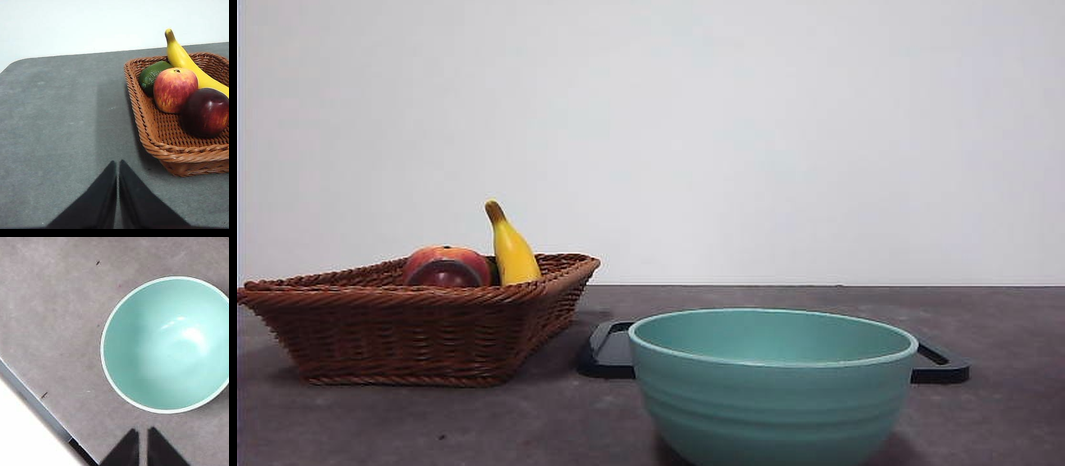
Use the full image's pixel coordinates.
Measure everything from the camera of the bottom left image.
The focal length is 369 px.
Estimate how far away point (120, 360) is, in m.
0.335
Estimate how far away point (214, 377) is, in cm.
31.7
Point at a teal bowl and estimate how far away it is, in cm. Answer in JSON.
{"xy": [171, 344], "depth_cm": 35.8}
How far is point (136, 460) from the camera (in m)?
0.102
